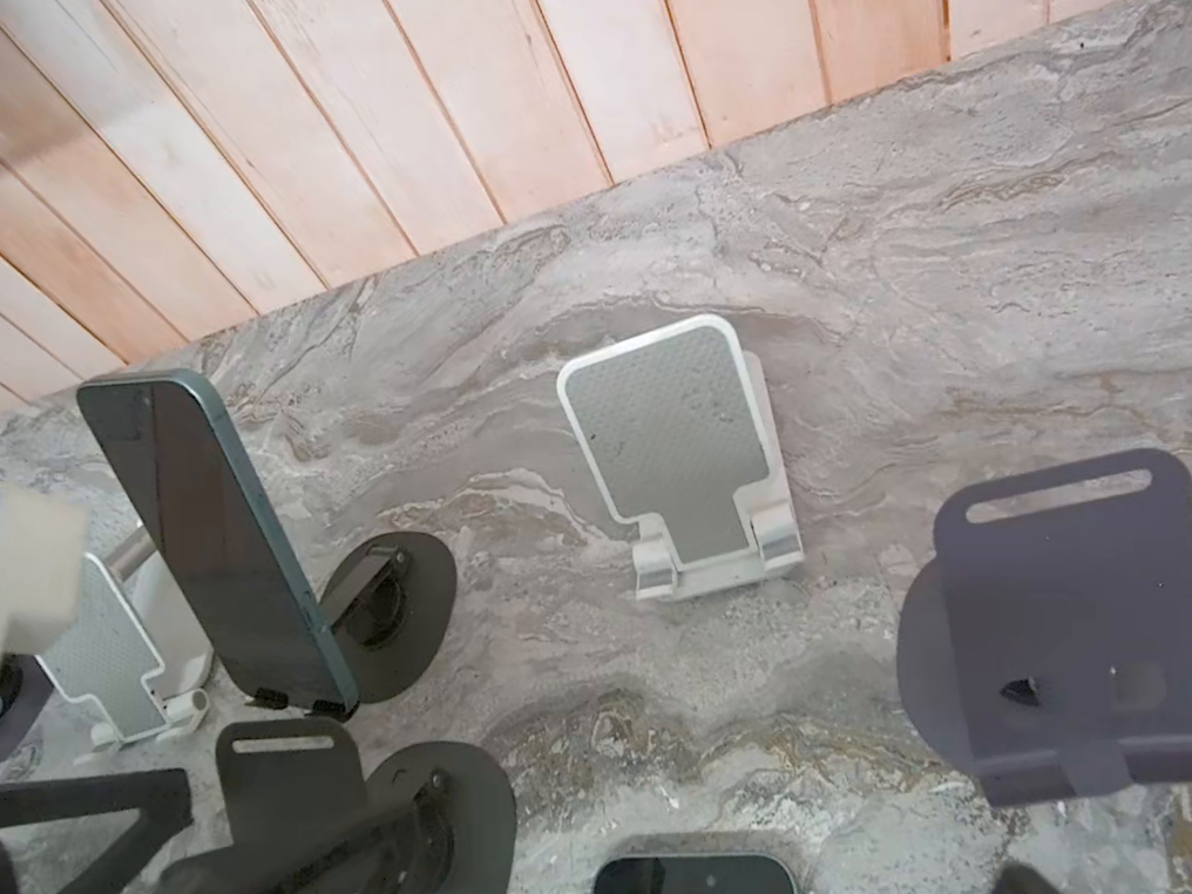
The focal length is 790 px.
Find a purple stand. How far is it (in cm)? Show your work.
Pixel: (1048, 630)
Edges: (1030, 473), (1074, 796)
Size in pixels = sqrt((1074 - 1030)**2 + (796 - 473)**2) = 326 px
Physical size ~ 8.5 cm
Distance from the camera = focal length * physical size / size in pixels = 790 * 8.5 / 326 = 20.6 cm
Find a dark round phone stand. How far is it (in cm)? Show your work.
Pixel: (391, 590)
Edges: (369, 539), (425, 671)
Size in pixels = sqrt((425 - 369)**2 + (671 - 539)**2) = 143 px
Physical size ~ 7.0 cm
Distance from the camera = focal length * physical size / size in pixels = 790 * 7.0 / 143 = 38.7 cm
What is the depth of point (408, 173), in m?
0.504
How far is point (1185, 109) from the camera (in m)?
0.351
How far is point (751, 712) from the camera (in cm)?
29.1
